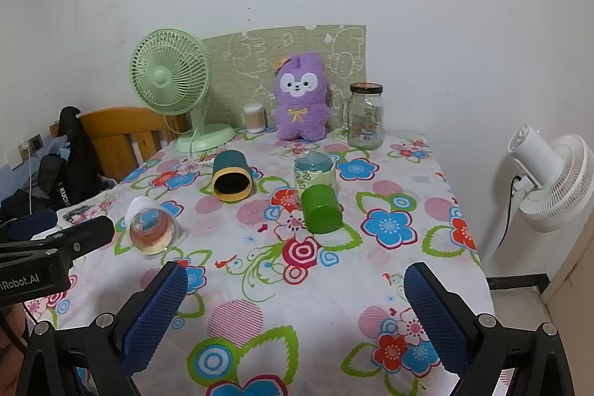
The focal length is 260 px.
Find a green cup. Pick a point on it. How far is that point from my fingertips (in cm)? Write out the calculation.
Where the fingertips would meet: at (297, 261), depth ≈ 12.9 cm
Green cup: at (321, 209), depth ≈ 32.4 cm
Forward = object depth - fingertip depth = 32.4 - 12.9 = 19.5 cm
Right of the fingertips ≈ 3.2 cm
Down from the fingertips ≈ -1.2 cm
Straight-line distance = sqrt(forward^2 + right^2 + down^2) = sqrt(19.5^2 + 3.2^2 + (-1.2)^2) = 19.8 cm
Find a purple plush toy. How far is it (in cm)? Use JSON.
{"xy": [300, 85], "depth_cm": 58.1}
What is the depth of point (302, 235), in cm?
34.4
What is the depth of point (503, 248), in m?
0.744
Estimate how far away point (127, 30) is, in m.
0.633
